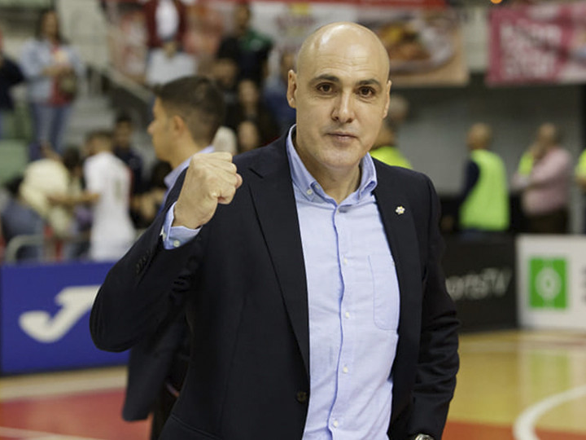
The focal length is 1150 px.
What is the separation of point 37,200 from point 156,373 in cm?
799

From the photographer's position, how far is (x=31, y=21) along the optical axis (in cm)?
1709

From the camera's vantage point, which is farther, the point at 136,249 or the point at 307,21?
the point at 307,21

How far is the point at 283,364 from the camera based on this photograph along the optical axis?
111 inches

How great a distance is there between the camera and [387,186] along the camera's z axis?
3.12m

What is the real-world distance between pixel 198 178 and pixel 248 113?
419 inches

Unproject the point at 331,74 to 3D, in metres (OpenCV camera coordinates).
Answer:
(0.10, -0.36, 2.84)

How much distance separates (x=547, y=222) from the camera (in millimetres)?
15103

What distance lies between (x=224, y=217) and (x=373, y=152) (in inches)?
358

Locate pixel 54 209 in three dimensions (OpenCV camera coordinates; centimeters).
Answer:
(-253, -12, 1222)

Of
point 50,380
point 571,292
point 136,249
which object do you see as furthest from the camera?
point 571,292

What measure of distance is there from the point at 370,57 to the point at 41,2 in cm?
1508

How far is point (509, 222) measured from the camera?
1953 centimetres

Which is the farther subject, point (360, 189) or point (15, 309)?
point (15, 309)

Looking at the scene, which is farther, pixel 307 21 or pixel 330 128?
pixel 307 21

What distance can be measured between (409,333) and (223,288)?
52 centimetres

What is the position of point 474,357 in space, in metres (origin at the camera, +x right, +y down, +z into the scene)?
(1.83, 1.39, 11.67)

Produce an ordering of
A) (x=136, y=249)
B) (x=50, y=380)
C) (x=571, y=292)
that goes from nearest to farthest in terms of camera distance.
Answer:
(x=136, y=249) → (x=50, y=380) → (x=571, y=292)

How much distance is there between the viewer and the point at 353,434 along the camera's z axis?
2.90 m

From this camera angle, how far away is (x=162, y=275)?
2680 mm

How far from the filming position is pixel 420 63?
1682 centimetres

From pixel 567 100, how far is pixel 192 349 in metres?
17.5

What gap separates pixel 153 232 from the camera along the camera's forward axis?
8.88ft
